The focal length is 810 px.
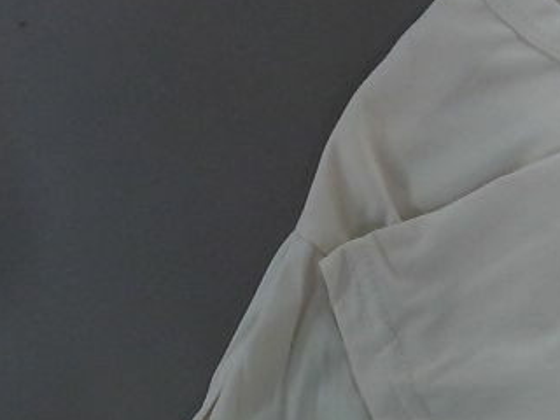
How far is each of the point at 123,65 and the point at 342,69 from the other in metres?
0.11

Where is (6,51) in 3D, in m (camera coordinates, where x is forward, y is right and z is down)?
(0.397, -0.135, -0.078)

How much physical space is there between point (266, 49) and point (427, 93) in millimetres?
73

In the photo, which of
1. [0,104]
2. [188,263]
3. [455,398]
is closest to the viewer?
[455,398]

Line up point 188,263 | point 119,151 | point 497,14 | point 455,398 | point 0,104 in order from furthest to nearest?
point 0,104, point 119,151, point 188,263, point 497,14, point 455,398

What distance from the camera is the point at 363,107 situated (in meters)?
0.32

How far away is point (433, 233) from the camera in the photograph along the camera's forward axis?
0.30m

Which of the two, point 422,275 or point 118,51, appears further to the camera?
point 118,51

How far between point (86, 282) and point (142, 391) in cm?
5.6

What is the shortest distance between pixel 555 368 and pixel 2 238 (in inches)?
9.88

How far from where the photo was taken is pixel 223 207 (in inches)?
13.34

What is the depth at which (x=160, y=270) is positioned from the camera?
346 mm

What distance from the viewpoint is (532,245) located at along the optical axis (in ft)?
0.94

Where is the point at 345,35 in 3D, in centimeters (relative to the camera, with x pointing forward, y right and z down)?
(33.0, 2.7, -7.1)

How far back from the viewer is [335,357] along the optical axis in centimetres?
30.9

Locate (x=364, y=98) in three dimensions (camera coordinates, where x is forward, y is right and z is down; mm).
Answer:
(319, 33, -44)

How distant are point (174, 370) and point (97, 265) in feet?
0.20

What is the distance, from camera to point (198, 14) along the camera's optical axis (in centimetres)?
35.9

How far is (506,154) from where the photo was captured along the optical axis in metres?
0.30

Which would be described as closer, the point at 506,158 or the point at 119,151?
the point at 506,158

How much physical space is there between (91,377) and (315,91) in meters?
0.16

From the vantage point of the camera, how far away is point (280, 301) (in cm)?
32.0

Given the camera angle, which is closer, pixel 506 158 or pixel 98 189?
pixel 506 158
